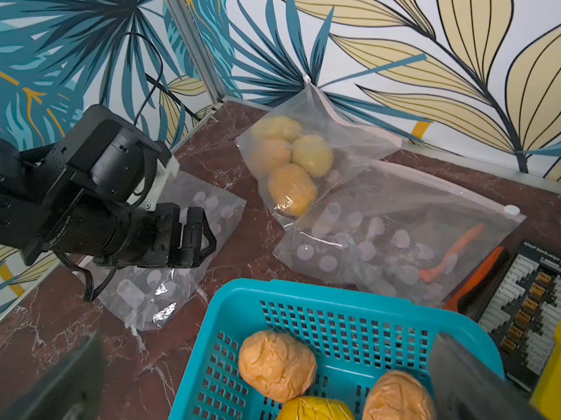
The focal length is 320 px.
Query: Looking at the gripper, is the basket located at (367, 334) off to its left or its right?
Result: right
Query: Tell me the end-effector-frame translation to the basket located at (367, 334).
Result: Right by 99 millimetres, down by 195 millimetres, forward by 155 millimetres
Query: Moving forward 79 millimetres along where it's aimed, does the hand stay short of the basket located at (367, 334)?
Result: Yes
